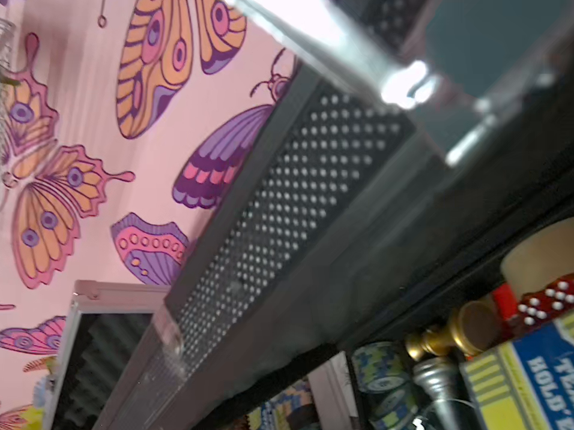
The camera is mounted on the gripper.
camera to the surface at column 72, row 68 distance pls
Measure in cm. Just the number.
41.4
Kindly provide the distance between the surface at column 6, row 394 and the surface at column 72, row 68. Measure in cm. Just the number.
55.0
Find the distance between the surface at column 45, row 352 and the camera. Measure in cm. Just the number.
62.8
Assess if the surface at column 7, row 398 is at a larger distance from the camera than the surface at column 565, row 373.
Yes
